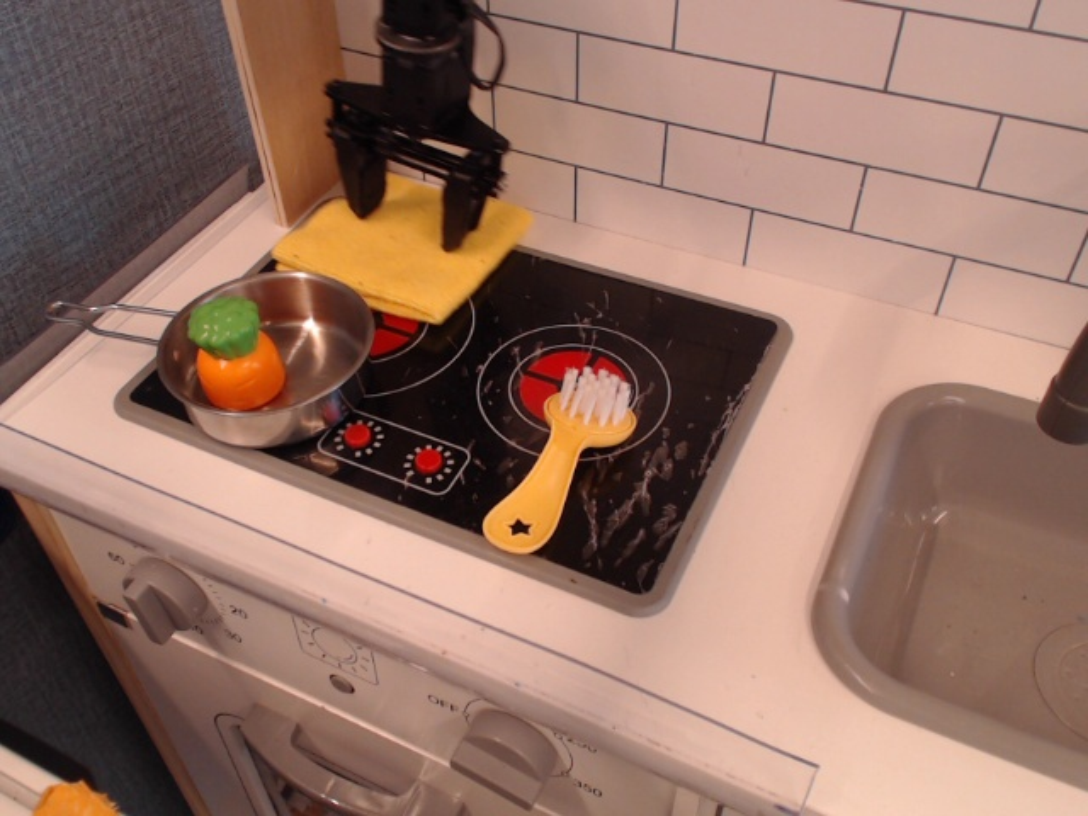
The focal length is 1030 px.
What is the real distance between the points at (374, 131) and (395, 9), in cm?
7.9
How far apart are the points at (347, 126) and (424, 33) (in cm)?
7.7
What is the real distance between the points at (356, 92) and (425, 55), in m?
0.065
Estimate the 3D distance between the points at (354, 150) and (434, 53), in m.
0.080
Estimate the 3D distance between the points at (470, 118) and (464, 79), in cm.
1.9
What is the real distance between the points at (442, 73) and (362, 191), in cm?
9.0
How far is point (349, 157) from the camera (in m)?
0.531
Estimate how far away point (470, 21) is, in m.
0.494
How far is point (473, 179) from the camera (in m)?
0.507
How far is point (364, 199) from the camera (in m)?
0.557
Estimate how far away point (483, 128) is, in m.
0.511
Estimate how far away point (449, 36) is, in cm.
47.8
